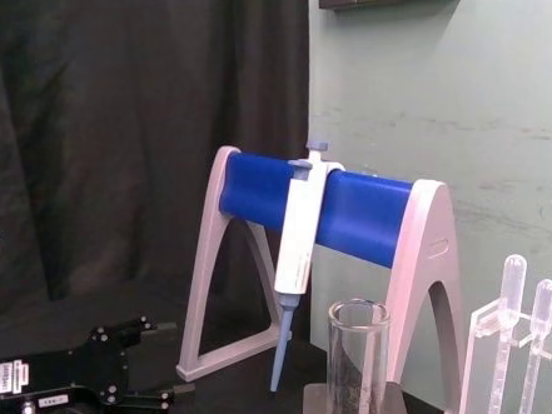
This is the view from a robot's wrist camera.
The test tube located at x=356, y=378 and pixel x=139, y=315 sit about 0.690 m from each other.
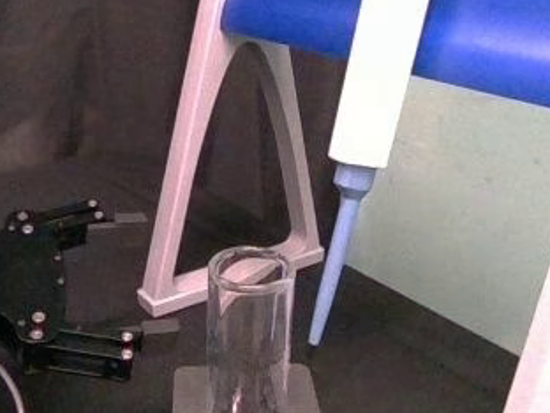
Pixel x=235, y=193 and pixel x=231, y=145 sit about 0.066 m from each other.
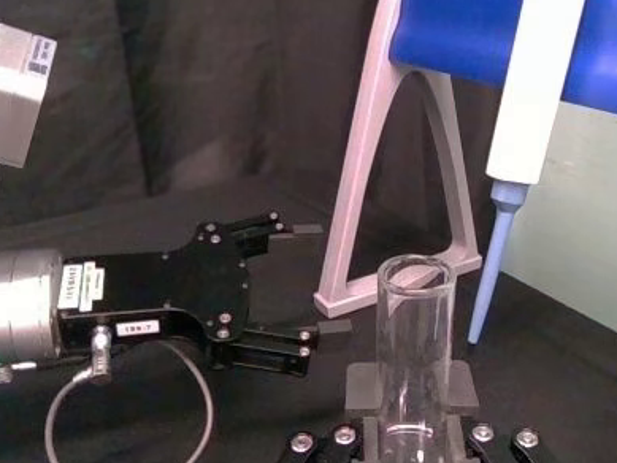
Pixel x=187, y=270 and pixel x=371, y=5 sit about 0.544 m from each other.
